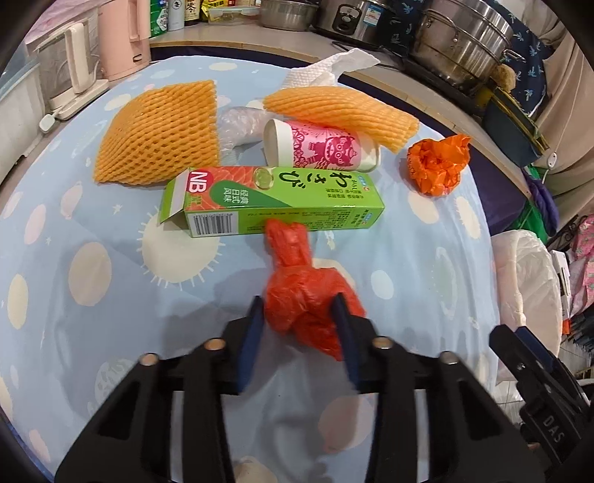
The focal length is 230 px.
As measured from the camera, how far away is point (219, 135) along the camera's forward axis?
179mm

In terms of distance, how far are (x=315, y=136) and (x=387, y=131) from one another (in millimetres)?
54

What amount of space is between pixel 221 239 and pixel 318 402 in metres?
0.129

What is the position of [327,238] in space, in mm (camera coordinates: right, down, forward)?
(23, -2, 177)

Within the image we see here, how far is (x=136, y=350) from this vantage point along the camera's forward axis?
0.107 m

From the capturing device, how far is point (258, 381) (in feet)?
0.388

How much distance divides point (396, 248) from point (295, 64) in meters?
0.402

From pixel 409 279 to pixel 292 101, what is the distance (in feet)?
0.598

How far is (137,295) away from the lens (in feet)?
0.404

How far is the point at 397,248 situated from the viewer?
18.9 cm

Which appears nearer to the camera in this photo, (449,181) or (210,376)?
(210,376)

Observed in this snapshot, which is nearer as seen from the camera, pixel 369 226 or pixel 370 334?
pixel 370 334

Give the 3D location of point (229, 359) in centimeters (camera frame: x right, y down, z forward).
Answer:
(-2.4, 4.2, 7.1)

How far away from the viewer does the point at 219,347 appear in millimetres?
73

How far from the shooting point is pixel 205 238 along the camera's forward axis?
0.154 m

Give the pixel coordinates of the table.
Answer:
[93,282]

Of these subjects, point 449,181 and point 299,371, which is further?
point 449,181

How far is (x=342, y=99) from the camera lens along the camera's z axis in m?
0.147
